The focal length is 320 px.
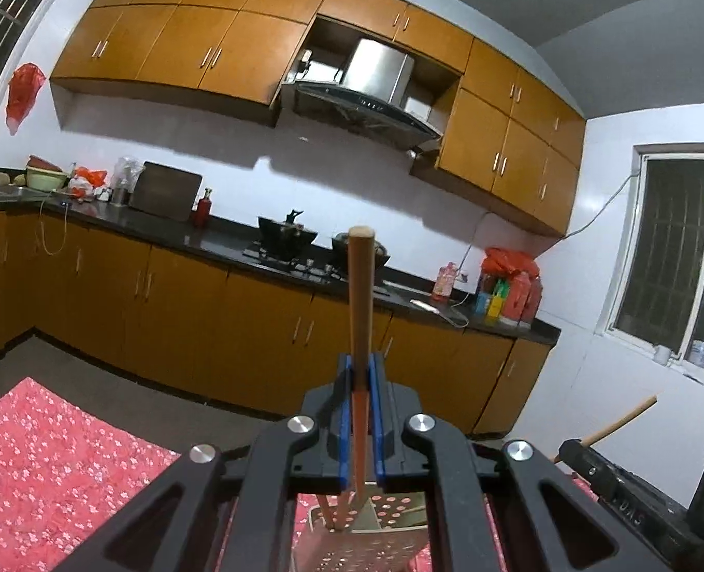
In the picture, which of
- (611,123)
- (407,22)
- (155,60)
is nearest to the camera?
(155,60)

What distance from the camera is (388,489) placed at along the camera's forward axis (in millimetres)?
67

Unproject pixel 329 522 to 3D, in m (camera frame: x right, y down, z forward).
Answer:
(-0.020, 0.197, 0.212)

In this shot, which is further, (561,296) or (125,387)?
(561,296)

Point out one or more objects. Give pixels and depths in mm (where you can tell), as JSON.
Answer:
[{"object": "red floral cloth", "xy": [40, 470]}, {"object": "wooden chopstick", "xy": [360, 298]}, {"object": "dark countertop", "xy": [216, 241]}, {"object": "perforated utensil holder", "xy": [356, 553], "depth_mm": 232}]

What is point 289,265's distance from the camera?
1470 millimetres

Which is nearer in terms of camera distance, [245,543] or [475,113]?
[245,543]

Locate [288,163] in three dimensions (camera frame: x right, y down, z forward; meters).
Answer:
(-0.378, -0.727, 1.771)

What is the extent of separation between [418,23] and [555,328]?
2101 millimetres

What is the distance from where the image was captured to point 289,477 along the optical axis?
6.2cm

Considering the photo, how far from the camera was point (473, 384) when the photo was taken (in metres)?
1.67

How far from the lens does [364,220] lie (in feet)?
6.34

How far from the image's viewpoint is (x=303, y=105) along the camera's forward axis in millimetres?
1543

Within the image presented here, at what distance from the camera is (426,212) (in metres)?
2.00

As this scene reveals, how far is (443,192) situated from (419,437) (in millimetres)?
2127

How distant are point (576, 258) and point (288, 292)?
182.9cm

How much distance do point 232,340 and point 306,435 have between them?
1385mm

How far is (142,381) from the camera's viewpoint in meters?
1.32
